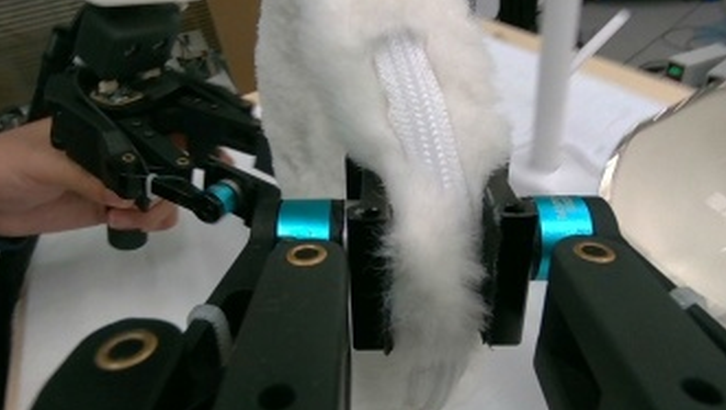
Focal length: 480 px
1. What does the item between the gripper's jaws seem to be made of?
It seems to be made of soft white plush or faux fur, with a woven fabric strip.
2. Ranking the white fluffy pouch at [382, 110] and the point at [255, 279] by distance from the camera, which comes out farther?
white fluffy pouch at [382, 110]
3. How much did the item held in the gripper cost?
The photo doesn't show its price, so I can't tell.
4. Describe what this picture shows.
A black robotic gripper with bright blue parts holds a fluffy white item above a white surface, while a person's hand is by another black mechanism on the left.
